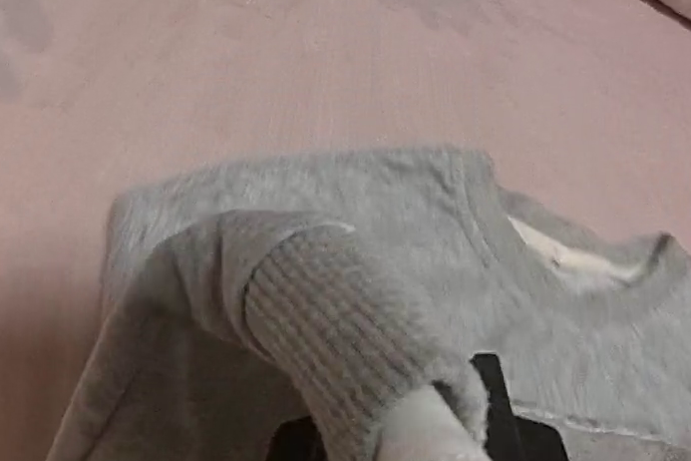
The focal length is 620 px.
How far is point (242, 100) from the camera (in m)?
0.270
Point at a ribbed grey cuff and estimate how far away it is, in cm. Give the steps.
Pixel: (354, 338)
Edge pixels: (298, 390), (429, 318)
Size in pixels = √((429 - 298)² + (390 - 318)²) = 149 px
True size ≈ 2.3 cm
Depth = focal length · true size / size in pixels = 620 · 2.3 / 149 = 9.6 cm
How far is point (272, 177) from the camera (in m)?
0.255
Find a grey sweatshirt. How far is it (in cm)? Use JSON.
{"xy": [271, 292], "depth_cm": 10.0}
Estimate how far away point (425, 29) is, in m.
0.347
